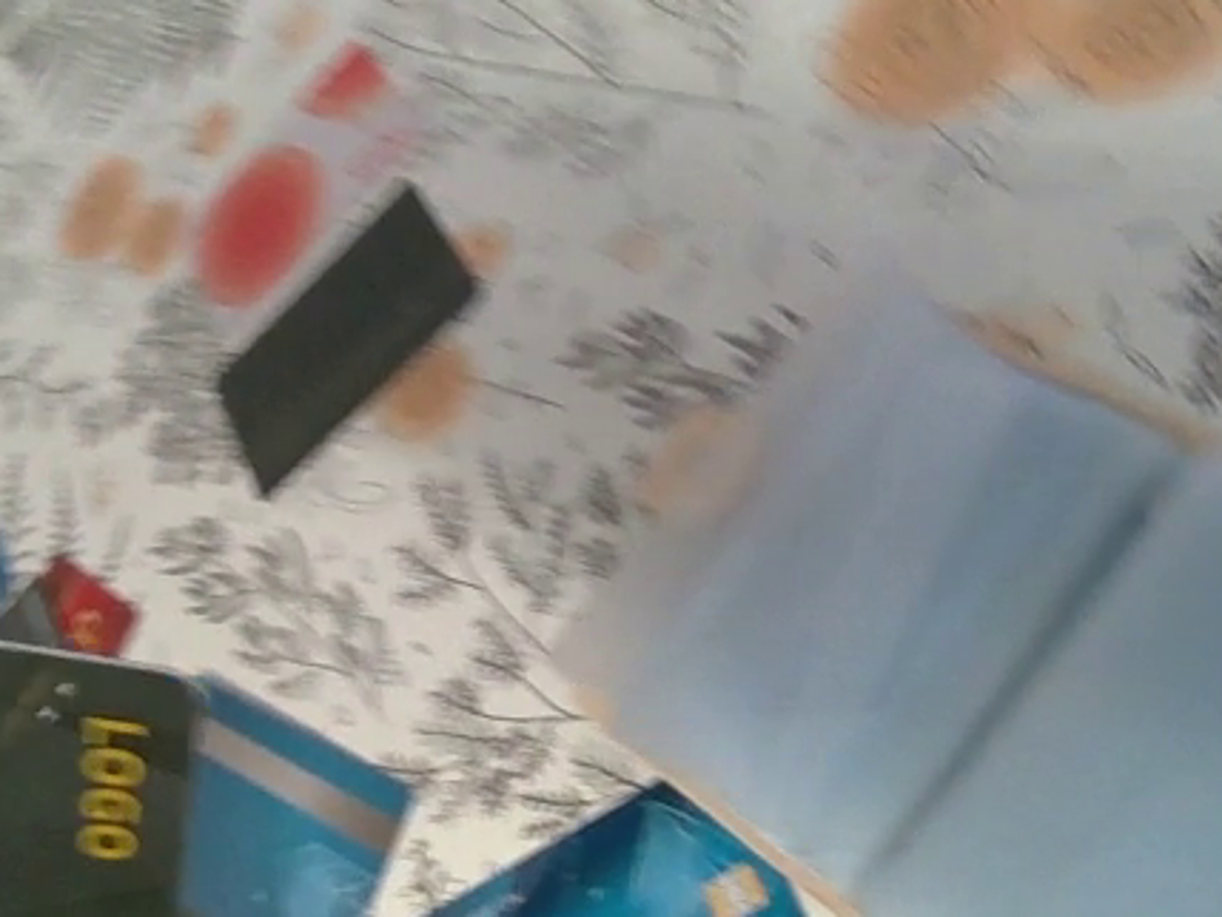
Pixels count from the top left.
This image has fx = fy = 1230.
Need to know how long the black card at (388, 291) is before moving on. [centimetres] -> 8.2 centimetres.
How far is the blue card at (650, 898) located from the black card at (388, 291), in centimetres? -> 18.0 centimetres or so.
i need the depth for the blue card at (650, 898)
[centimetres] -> I'd say 24.3 centimetres.
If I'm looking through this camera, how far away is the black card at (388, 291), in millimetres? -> It's about 334 millimetres away.
